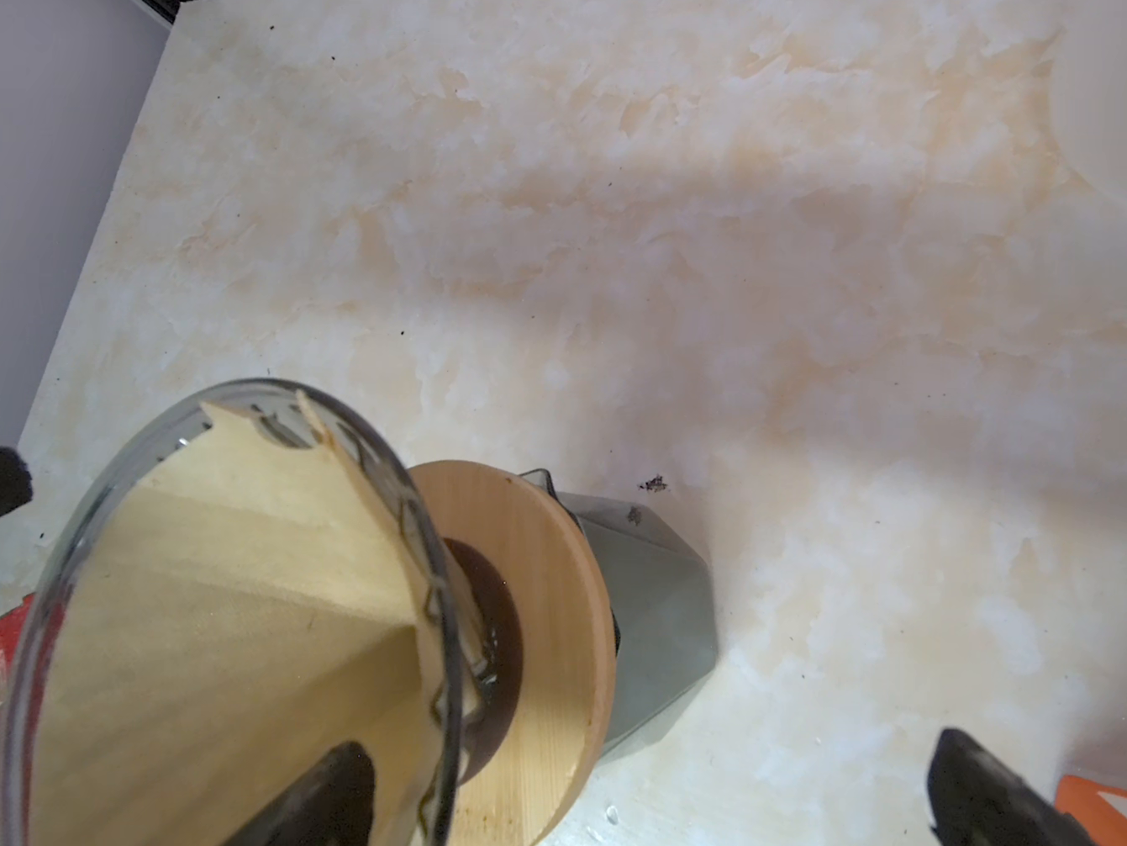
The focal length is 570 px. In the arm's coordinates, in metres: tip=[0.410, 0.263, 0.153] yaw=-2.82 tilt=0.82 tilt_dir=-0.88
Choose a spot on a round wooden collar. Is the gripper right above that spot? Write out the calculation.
Round wooden collar: at (489, 508)
Spot straight below the gripper: (771, 680)
Error right in the image ≈ -0.055 m
Error up in the image ≈ 0.050 m
Image right, in the arm's axes = (cos(yaw), sin(yaw)) = (cos(-2.82), sin(-2.82)) = (-0.949, -0.316)
Image up, in the arm's axes = (-sin(yaw), cos(yaw)) = (0.316, -0.949)
Move = error right × image right + error up × image up = -0.055 × (-0.949, -0.316) + 0.050 × (0.316, -0.949) = (0.068, -0.030) m
New position = tip + move = (0.410, 0.263) + (0.068, -0.030) = (0.478, 0.233) m
Distance to move = √(0.068² + (-0.030)²) = 0.074 m
Lined up (within 0.02 m)? 0.074 ≥ 0.02, so no
